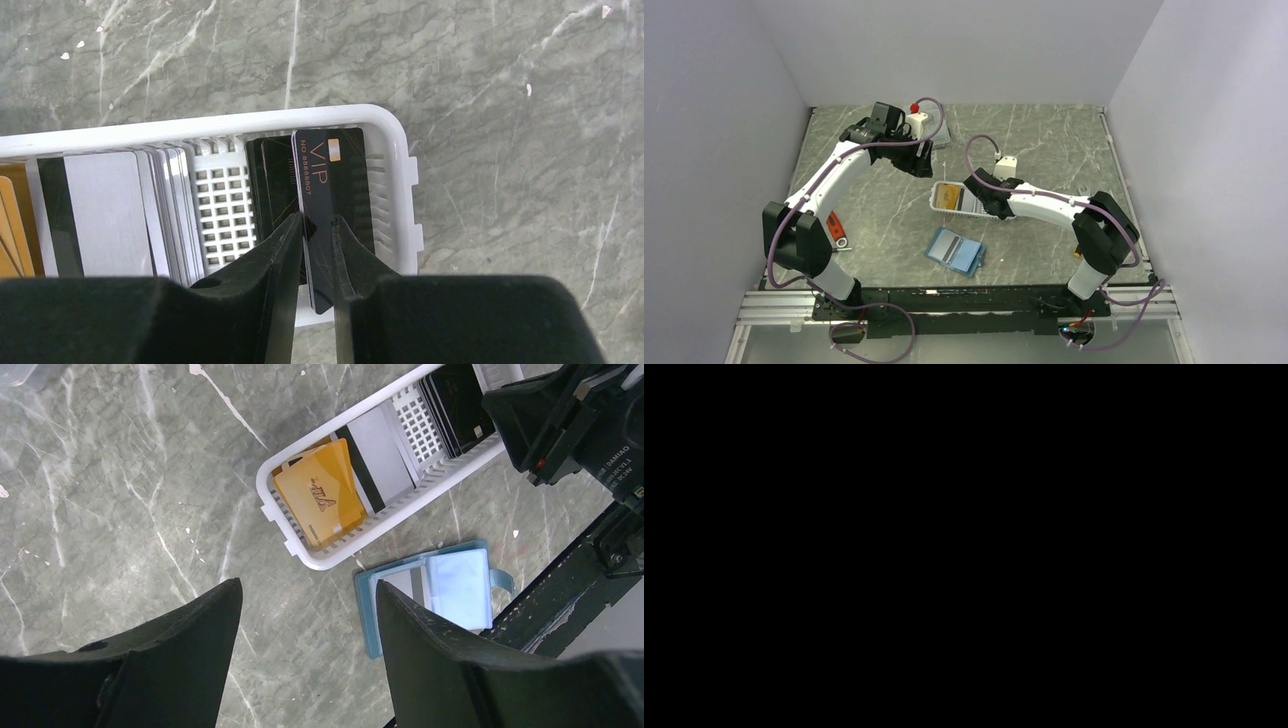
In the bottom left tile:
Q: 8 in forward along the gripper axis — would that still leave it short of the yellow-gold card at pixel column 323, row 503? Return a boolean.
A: false
